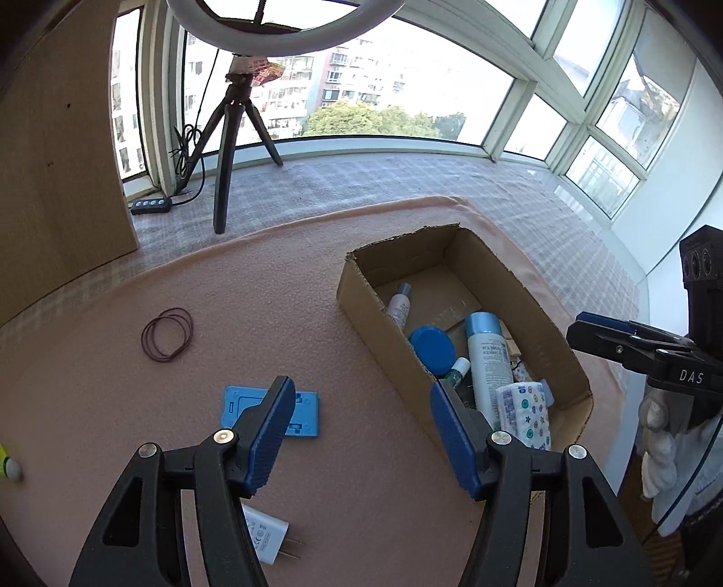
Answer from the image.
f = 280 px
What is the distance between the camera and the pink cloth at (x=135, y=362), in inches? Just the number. 7
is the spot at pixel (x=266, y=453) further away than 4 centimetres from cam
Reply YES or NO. YES
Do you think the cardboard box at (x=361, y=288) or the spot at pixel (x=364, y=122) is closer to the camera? cardboard box at (x=361, y=288)
